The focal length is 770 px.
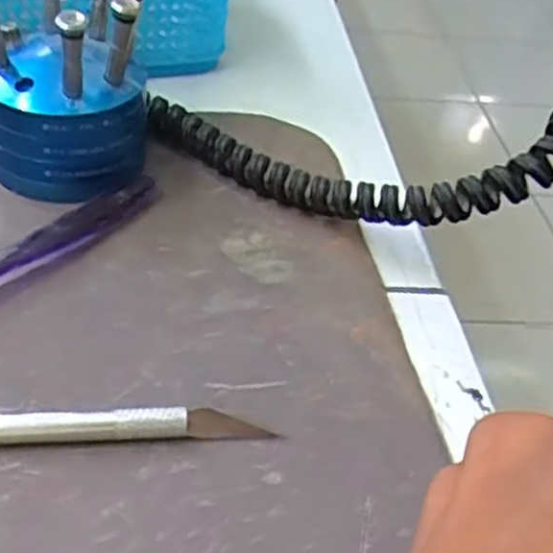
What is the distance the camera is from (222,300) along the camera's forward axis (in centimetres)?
24.5

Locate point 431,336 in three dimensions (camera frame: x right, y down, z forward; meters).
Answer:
(0.049, 0.019, 0.250)

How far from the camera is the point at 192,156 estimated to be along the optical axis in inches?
11.82

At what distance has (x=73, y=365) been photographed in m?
0.22

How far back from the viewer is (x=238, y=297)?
0.25 meters

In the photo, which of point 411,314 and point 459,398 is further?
point 411,314

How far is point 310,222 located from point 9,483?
0.462 ft

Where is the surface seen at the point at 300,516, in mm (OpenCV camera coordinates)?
(6, 59, 192)

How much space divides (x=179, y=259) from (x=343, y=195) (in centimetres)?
6.2

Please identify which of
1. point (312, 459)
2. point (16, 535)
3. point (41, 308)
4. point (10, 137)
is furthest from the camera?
point (10, 137)

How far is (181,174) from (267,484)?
138 millimetres

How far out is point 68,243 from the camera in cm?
24.6

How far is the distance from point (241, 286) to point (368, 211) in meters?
0.05

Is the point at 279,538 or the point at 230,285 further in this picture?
the point at 230,285

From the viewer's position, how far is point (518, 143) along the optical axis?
2277 mm

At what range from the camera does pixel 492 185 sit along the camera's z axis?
25.1 centimetres

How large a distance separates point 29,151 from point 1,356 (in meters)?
0.08

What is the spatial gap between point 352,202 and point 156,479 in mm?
122

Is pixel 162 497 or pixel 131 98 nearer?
pixel 162 497

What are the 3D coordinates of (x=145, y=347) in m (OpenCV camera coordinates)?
(-0.039, 0.021, 0.227)

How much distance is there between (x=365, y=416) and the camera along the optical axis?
220 millimetres

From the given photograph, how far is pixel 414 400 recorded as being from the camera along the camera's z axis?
0.23m

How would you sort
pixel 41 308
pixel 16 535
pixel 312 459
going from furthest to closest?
1. pixel 41 308
2. pixel 312 459
3. pixel 16 535
